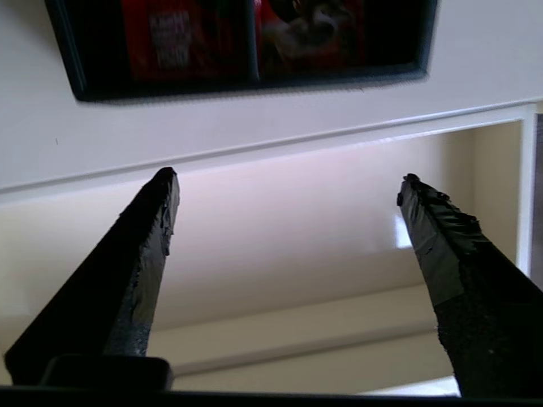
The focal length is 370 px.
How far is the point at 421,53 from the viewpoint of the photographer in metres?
0.15

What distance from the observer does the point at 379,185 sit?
35.4 centimetres

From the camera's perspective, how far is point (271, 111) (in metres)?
0.21

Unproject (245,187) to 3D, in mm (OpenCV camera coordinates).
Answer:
(-25, -15, 342)

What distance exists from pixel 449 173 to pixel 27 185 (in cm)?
35.1

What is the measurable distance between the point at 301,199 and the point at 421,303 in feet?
0.53

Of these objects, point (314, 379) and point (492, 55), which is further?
point (314, 379)

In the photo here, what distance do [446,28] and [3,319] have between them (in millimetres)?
459

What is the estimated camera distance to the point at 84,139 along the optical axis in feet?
0.68

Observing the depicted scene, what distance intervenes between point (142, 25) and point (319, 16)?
0.10m

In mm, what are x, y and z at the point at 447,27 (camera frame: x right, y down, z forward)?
(103, -103, 215)

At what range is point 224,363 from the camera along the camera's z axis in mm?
338

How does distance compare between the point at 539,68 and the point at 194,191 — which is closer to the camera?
the point at 539,68

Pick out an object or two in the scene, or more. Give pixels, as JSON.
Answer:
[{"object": "box", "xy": [245, 85]}]

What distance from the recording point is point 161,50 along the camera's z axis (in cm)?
20.1

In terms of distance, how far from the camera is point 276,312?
15.12 inches

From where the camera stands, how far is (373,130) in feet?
0.74

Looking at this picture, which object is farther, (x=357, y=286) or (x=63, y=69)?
(x=357, y=286)
